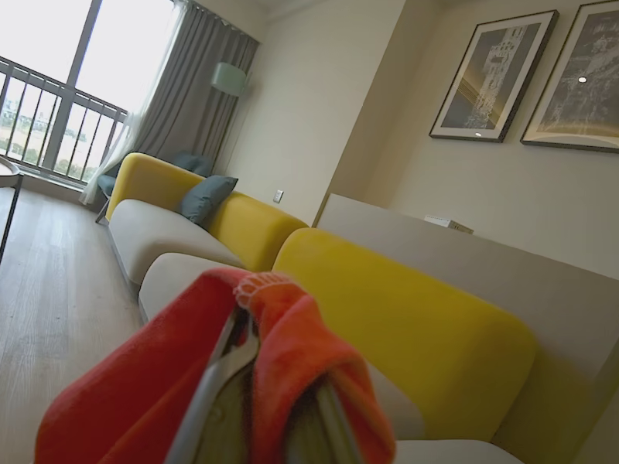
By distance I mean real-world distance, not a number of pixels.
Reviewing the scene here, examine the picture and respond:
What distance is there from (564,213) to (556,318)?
0.487 metres

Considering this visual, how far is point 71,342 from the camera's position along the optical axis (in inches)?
46.73

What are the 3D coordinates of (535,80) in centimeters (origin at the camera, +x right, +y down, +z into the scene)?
(92.2, -62.4, 166.0)

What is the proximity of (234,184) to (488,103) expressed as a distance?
4.856 feet

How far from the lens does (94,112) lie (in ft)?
9.845

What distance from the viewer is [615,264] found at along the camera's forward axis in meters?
1.268

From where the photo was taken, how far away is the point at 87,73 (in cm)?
289.7

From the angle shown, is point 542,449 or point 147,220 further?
point 147,220

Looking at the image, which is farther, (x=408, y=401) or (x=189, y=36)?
(x=189, y=36)

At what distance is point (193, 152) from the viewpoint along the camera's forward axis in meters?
3.343

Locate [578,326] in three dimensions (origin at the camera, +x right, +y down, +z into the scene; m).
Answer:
(0.699, 0.248, 1.066)

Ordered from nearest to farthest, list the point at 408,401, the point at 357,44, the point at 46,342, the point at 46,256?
the point at 408,401 → the point at 46,342 → the point at 46,256 → the point at 357,44

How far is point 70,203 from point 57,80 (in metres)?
0.984

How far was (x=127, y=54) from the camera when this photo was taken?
118.64 inches

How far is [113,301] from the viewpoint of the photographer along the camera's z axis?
1590mm

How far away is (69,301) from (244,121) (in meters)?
2.209

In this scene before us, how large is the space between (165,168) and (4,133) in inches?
55.18

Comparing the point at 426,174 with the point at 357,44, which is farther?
the point at 357,44

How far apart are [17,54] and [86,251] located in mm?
1810

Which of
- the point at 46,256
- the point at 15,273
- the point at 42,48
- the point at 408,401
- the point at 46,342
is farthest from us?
the point at 42,48

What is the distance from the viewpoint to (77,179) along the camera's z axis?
309.1 cm

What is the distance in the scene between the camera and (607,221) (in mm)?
1324

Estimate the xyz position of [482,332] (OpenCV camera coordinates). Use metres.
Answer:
(0.429, 0.251, 1.005)
